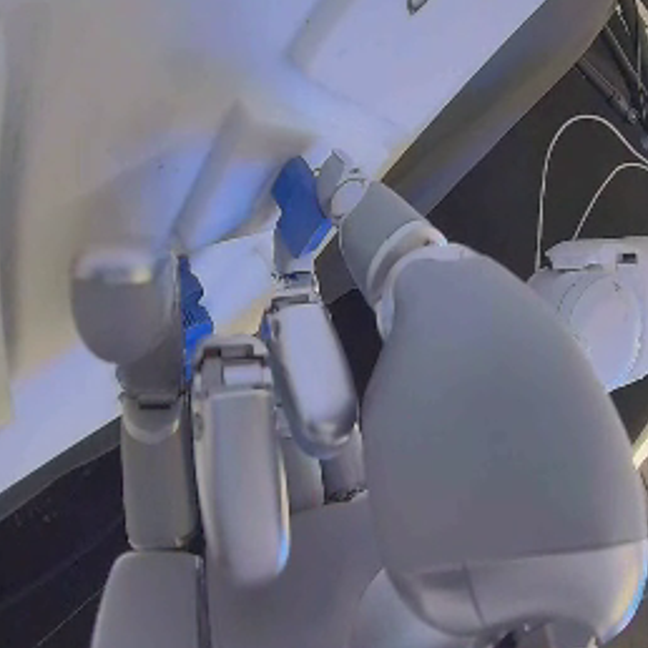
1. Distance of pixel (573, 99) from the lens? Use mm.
around 466 mm
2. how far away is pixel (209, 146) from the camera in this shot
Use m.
around 0.097 m
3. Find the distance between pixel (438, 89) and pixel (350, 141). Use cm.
around 6.1 cm
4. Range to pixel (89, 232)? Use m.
around 0.086 m
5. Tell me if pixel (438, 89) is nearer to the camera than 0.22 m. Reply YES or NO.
YES
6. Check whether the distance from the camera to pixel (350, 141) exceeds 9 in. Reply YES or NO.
NO
